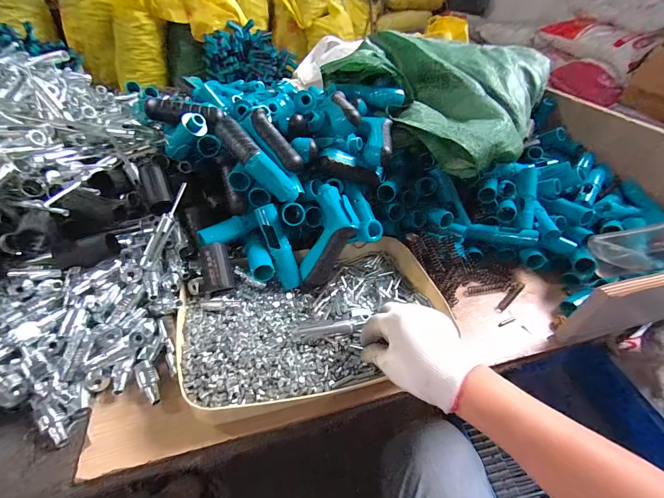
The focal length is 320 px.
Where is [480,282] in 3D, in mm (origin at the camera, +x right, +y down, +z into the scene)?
(244, 56, 521)

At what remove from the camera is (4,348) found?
32.5 cm

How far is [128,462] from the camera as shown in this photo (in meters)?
0.305

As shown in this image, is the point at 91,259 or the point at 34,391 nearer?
the point at 34,391

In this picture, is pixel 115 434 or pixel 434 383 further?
pixel 115 434

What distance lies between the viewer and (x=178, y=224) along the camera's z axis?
43.6 centimetres

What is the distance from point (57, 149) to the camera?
467mm

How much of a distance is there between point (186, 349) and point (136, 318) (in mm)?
87

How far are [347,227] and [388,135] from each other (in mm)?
197

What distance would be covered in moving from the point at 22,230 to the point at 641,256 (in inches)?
33.10

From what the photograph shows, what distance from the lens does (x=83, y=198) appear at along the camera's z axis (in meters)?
0.416

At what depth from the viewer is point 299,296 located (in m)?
0.433

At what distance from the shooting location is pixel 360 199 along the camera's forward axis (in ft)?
1.660

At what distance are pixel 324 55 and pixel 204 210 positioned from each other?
1619mm

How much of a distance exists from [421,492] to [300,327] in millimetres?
275

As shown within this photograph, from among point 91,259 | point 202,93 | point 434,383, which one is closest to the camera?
point 434,383

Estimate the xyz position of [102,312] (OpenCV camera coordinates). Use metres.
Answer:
(-0.265, 0.073, 0.366)

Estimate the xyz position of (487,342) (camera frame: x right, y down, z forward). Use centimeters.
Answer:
(21.0, 12.7, 42.8)

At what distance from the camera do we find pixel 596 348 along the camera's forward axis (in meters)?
0.540

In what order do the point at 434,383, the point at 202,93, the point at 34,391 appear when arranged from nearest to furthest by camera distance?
the point at 434,383, the point at 34,391, the point at 202,93

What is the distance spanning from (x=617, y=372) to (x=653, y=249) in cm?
20.5

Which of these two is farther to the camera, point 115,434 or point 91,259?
point 91,259

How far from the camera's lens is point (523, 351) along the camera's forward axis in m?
0.431
